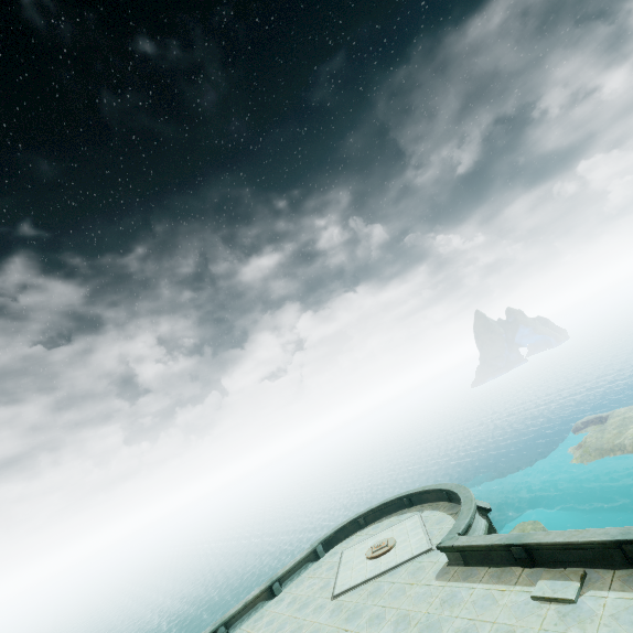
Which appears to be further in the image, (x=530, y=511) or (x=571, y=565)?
(x=530, y=511)

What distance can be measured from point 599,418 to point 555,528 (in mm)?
25852

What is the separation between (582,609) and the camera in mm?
9848

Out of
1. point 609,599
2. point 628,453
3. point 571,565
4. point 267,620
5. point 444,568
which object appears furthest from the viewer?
point 628,453

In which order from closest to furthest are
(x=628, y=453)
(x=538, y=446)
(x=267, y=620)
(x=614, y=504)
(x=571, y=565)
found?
1. (x=571, y=565)
2. (x=267, y=620)
3. (x=614, y=504)
4. (x=628, y=453)
5. (x=538, y=446)

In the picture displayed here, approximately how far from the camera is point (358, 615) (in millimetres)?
15007

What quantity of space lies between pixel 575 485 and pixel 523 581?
3930 centimetres

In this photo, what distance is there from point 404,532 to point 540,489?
35063 mm

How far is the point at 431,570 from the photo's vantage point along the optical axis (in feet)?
51.1

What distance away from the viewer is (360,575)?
18364 mm

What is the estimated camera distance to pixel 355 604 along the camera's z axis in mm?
15980

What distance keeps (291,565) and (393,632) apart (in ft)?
38.0

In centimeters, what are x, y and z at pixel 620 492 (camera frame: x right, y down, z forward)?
(3218, 1874, 3698)

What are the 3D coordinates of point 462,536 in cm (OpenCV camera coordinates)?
(637, 963, 1521)

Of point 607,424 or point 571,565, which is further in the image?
point 607,424

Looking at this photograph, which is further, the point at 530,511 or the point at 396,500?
the point at 530,511

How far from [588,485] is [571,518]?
8.33 m

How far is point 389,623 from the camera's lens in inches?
531

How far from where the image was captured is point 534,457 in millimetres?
71705

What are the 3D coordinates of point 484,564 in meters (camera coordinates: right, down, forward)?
(6.76, 9.98, 14.00)

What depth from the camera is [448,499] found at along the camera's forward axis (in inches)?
866

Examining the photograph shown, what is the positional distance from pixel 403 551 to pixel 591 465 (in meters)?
37.0

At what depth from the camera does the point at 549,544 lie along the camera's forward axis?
1192cm
